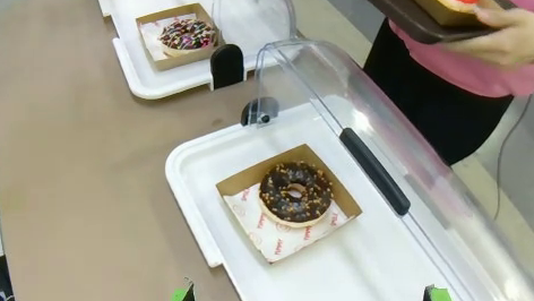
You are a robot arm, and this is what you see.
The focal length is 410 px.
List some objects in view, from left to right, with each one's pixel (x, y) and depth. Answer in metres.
cardboard food tray: [161, 61]; 0.620 m
chocolate donut: [184, 34]; 0.657 m
cardboard food tray: [239, 182]; 0.527 m
chocolate donut: [293, 194]; 0.520 m

